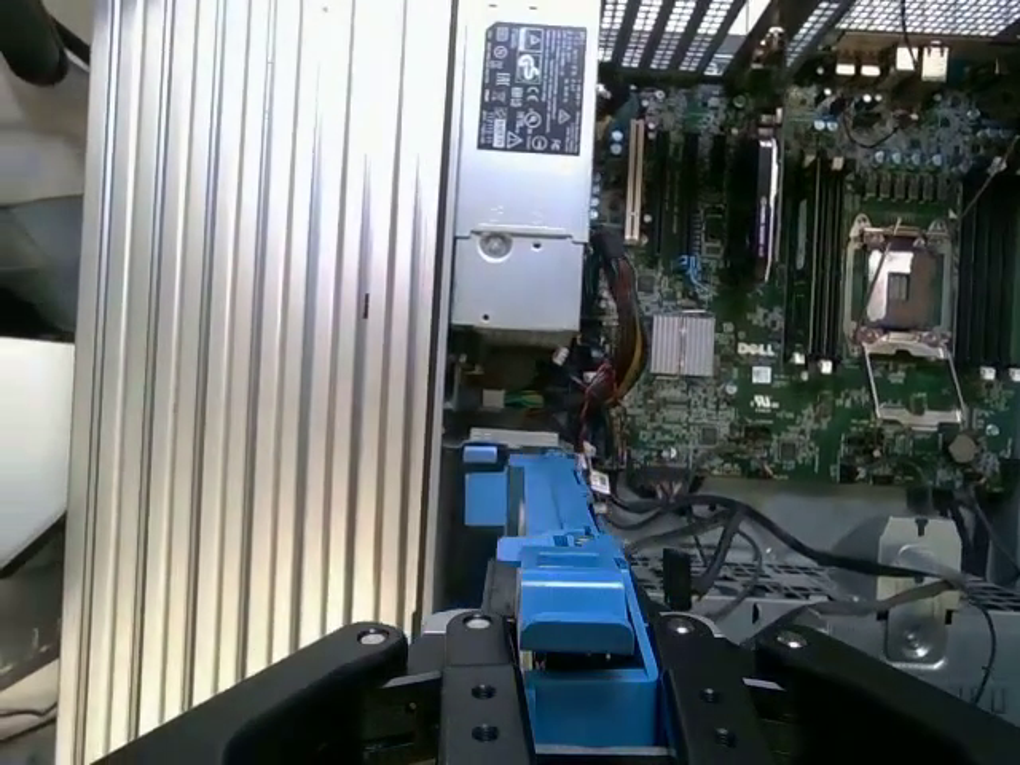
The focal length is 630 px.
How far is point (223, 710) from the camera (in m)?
0.080
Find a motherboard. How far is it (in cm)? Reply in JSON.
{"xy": [831, 309], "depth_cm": 44.5}
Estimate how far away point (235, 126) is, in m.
0.477
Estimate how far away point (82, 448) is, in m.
0.483
